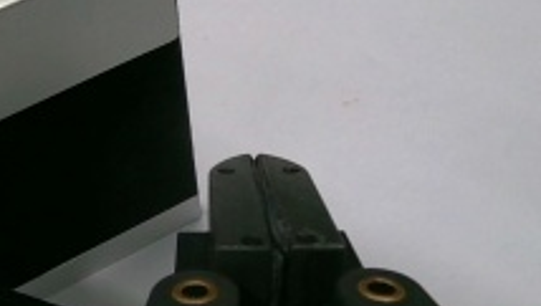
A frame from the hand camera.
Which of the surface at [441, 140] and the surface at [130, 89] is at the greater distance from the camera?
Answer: surface at [441, 140]
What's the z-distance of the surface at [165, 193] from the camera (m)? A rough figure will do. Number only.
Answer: 0.20
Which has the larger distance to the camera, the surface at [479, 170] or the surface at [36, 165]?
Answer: surface at [479, 170]
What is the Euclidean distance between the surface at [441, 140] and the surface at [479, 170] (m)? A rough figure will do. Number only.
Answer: 0.02
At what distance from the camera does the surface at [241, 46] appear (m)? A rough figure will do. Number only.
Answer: 0.30
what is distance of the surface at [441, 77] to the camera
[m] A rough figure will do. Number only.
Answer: 0.29
